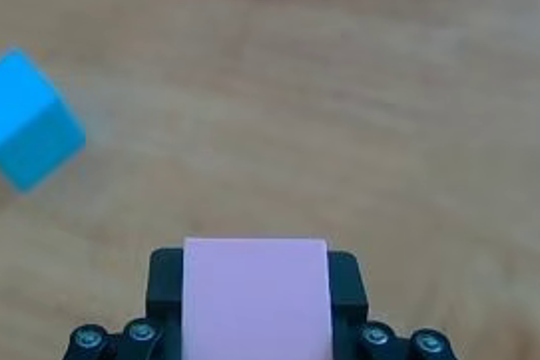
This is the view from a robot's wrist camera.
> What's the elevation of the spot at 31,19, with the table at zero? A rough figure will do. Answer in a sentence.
Relative to the table, the height of the spot at 31,19 is 0 millimetres.
